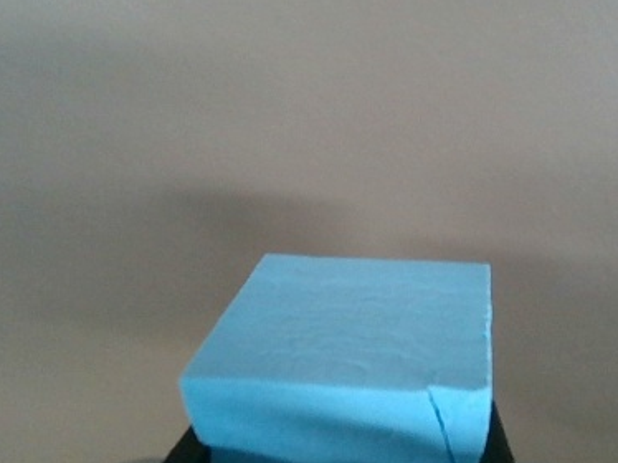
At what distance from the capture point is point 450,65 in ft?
0.81

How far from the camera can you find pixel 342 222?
27.0cm

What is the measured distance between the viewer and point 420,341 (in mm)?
136

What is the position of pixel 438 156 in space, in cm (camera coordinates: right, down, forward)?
(5.3, -3.1, 25.8)

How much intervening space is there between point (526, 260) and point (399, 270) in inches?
4.79

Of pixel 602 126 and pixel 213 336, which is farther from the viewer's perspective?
pixel 602 126

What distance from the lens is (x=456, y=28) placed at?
0.803ft

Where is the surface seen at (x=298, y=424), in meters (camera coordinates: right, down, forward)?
(-0.002, 0.038, 0.130)

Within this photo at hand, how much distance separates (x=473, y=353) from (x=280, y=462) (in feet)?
0.15

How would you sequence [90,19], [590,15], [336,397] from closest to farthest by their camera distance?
[336,397]
[590,15]
[90,19]

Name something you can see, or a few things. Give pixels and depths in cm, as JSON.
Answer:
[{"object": "blue block", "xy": [336, 386], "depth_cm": 12.6}]

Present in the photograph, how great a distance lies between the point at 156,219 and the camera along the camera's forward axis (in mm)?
281

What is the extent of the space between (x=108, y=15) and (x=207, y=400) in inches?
7.38

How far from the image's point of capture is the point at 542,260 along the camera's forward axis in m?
0.26

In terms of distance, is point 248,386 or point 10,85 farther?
point 10,85

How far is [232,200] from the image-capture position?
27.5cm

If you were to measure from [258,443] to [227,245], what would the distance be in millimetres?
153

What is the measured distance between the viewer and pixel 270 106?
263 mm
